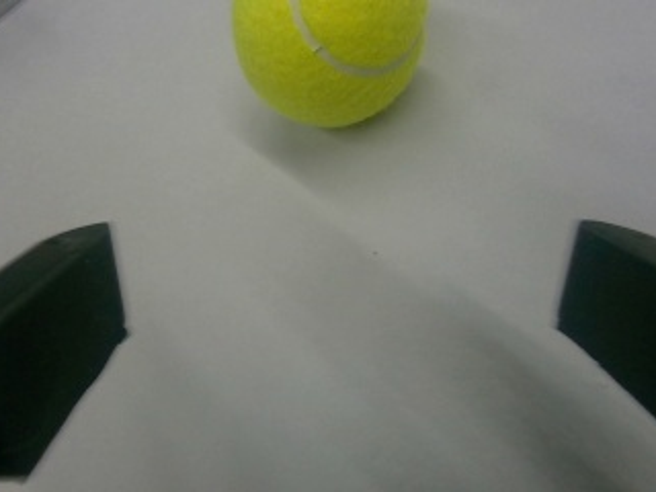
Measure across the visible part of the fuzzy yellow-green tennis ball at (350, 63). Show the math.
True size: about 5.8 cm
Opposite edges: (240, 63), (417, 63)
Size in the image = 417 - 240 = 177 px
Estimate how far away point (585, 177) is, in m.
0.140
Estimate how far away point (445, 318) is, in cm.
13.3
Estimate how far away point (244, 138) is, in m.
0.189
